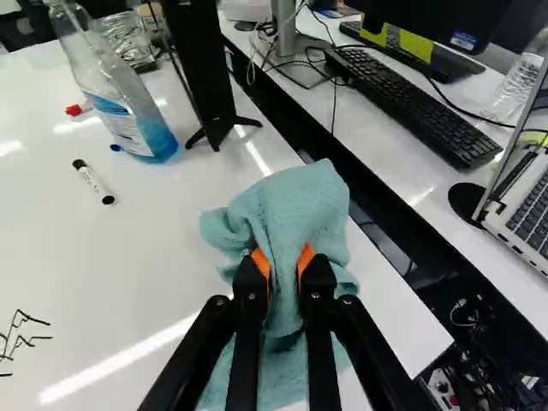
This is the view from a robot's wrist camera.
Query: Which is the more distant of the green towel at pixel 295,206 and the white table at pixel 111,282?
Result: the white table
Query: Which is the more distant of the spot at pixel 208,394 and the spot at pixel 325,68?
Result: the spot at pixel 325,68
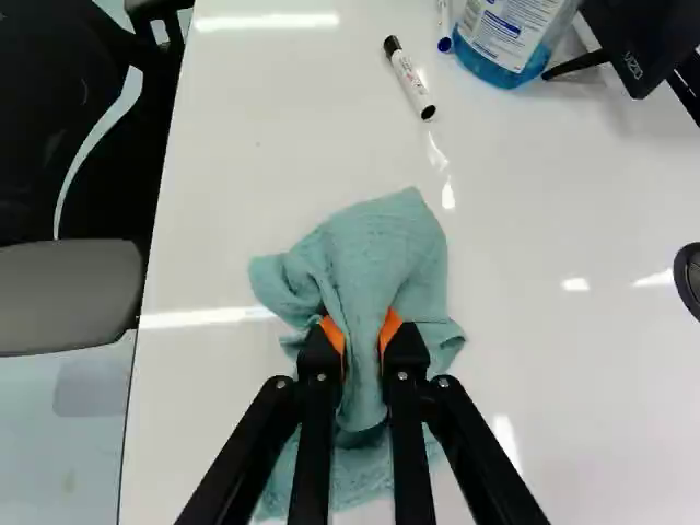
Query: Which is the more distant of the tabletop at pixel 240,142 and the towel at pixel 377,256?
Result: the tabletop
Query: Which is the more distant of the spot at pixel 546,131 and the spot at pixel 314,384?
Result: the spot at pixel 546,131
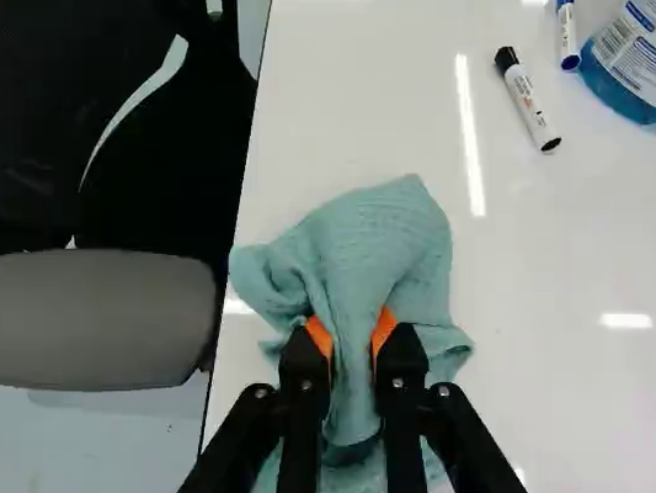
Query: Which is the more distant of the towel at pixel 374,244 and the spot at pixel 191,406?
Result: the spot at pixel 191,406
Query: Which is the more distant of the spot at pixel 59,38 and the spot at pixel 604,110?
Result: the spot at pixel 59,38
